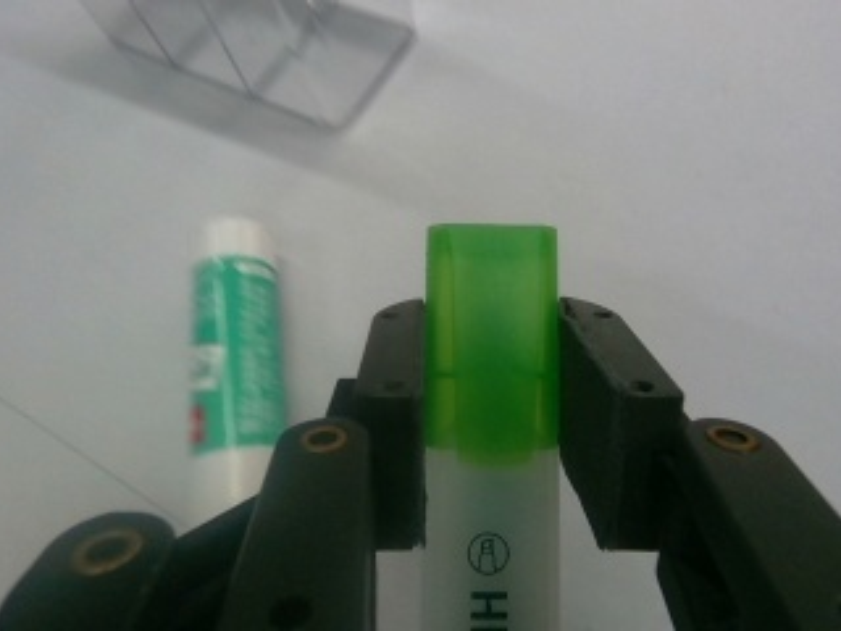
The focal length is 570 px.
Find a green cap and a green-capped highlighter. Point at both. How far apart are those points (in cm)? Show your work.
Green cap: pixel (490, 261), depth ~ 9.5 cm
Green-capped highlighter: pixel (490, 579), depth ~ 9.1 cm
Offset in the image plane ~ 5.1 cm
Depth offset = 9.5 - 9.1 = 0.4 cm
Distance = sqrt(offset in the image plane**2 + depth offset**2) = sqrt(5.1**2 + 0.4**2) = 5.1 cm
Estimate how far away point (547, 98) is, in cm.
20.9
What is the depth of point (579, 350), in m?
0.087
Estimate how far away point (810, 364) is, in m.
0.162
